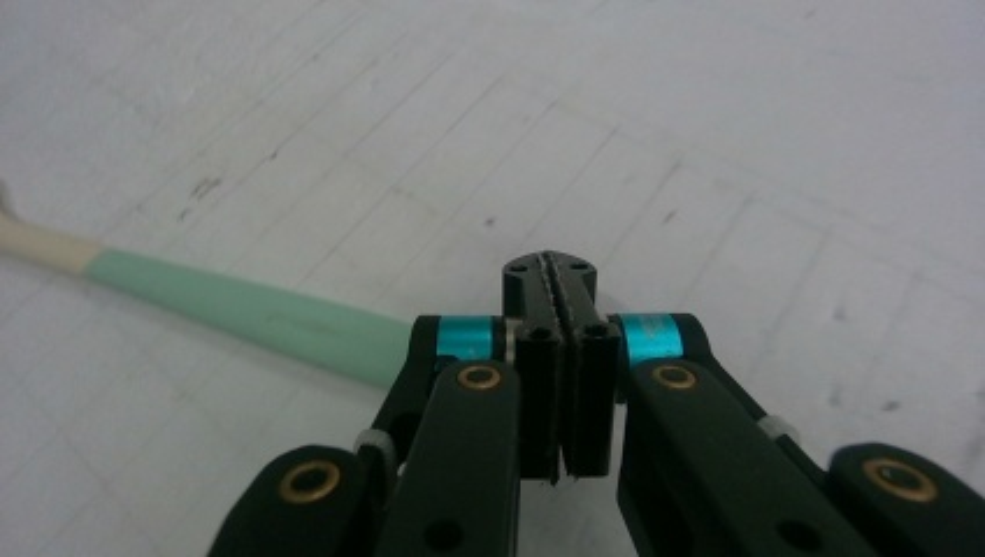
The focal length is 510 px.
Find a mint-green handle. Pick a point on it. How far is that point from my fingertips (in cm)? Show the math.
Where the fingertips would meet: pixel (532, 307), depth ≈ 11.2 cm
Mint-green handle: pixel (347, 340), depth ≈ 11.6 cm
Forward = object depth − fingertip depth = 11.6 − 11.2 = 0.4 cm
Right of the fingertips ≈ -4.2 cm
Down from the fingertips ≈ 0.8 cm
Straight-line distance = √(forward² + right² + down²) = √(0.4² + (-4.2)² + 0.8²) = 4.3 cm
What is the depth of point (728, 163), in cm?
12.9
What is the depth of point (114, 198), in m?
0.142
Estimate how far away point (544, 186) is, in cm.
13.0
